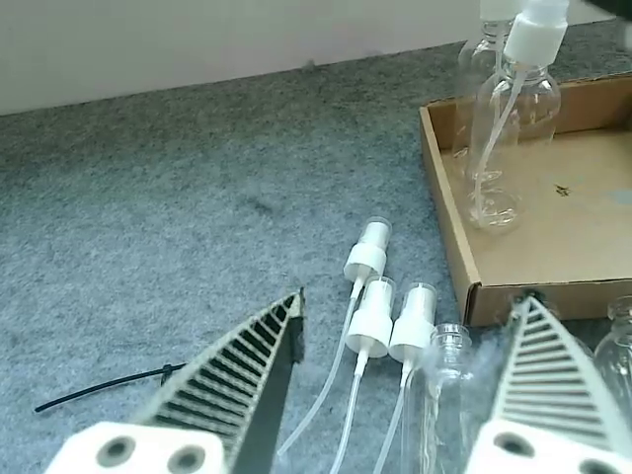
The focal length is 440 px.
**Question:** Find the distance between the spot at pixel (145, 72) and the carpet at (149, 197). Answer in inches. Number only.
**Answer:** 6.6

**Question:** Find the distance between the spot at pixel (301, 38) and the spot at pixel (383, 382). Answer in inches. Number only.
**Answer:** 13.0

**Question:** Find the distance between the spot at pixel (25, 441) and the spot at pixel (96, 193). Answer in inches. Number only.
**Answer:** 7.7

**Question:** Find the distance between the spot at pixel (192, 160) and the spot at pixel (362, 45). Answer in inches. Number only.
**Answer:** 7.8

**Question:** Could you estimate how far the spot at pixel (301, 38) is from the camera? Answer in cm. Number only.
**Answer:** 42.5

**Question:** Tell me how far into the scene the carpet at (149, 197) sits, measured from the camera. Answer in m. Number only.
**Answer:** 0.353

